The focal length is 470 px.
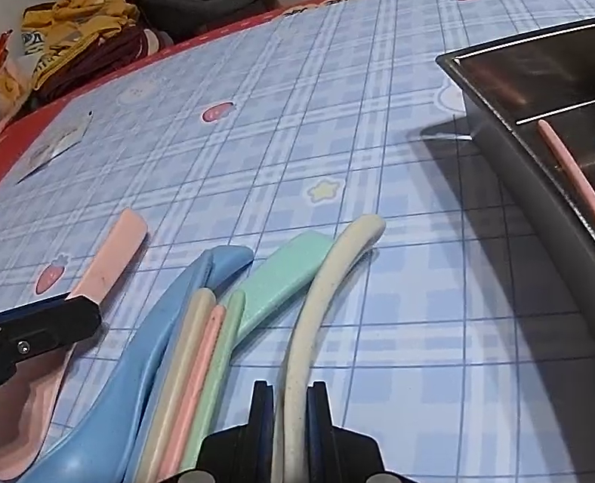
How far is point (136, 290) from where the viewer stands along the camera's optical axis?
213 mm

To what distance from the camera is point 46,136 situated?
0.491 meters

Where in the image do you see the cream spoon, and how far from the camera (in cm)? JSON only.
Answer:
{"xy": [328, 287], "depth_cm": 15.0}

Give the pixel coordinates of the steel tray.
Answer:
(554, 219)

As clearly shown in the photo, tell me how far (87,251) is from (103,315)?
2.58 inches

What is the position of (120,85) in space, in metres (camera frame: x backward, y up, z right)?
(-0.501, 0.187, -0.207)

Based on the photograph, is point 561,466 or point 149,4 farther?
point 149,4

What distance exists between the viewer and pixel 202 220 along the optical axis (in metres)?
0.232

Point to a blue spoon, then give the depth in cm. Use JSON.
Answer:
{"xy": [131, 377], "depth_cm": 14.1}

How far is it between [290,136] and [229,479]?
0.206 meters

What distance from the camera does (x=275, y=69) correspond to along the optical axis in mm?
343

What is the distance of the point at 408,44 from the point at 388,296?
0.695 feet

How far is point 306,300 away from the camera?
148mm

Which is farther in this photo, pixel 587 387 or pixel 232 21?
pixel 232 21

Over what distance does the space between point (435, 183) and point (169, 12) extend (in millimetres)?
882

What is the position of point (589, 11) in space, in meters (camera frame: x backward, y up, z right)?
(-0.255, 0.168, 0.208)

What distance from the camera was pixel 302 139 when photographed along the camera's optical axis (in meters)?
0.251

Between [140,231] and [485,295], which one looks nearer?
[485,295]

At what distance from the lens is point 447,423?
0.119m

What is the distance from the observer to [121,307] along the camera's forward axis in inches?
8.20

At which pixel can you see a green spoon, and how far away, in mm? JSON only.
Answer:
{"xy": [282, 279], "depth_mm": 160}
